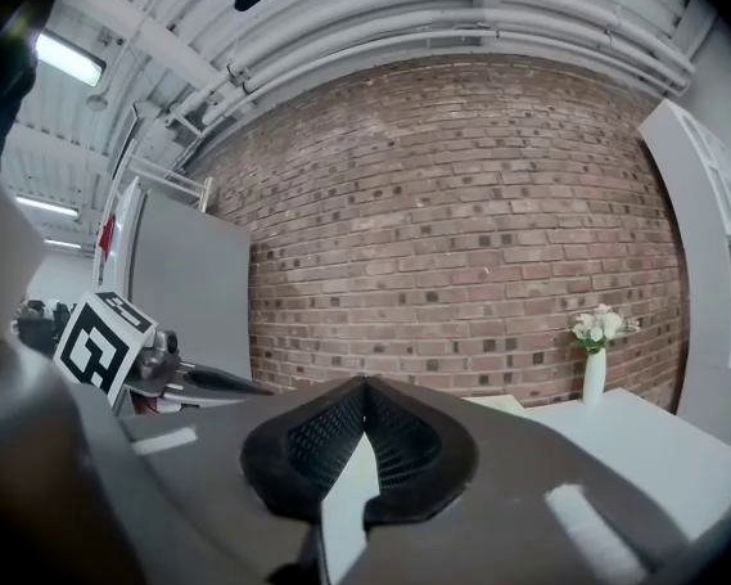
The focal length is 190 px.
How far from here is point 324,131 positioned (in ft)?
2.66

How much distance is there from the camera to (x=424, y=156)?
65.1cm

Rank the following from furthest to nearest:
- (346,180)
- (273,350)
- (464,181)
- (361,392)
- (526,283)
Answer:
(273,350), (346,180), (464,181), (526,283), (361,392)

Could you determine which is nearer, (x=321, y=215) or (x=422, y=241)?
(x=422, y=241)

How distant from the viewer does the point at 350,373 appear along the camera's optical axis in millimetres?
714

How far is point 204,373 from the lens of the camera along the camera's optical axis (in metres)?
0.16

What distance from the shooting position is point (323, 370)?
29.60 inches

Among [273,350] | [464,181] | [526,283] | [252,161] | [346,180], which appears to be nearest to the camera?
[526,283]

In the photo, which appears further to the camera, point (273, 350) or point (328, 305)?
point (273, 350)

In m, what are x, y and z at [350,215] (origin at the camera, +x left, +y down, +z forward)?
(0.062, -0.307, 0.740)

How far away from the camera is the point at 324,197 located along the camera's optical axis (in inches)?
30.82

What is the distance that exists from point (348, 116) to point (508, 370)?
130.4cm

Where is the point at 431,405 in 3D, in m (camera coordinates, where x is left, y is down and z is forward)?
(-0.027, 0.048, 0.073)

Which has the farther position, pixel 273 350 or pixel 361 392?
pixel 273 350

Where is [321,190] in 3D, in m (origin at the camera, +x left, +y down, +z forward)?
(0.195, -0.449, 0.789)

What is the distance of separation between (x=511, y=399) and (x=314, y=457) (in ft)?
2.32

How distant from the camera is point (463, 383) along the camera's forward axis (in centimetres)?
58.3

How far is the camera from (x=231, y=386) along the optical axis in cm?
16.5

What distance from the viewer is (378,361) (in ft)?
2.23

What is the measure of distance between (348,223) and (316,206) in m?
0.19

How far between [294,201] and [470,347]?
95.0 centimetres

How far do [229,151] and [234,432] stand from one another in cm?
182.8

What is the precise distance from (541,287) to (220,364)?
3.984ft
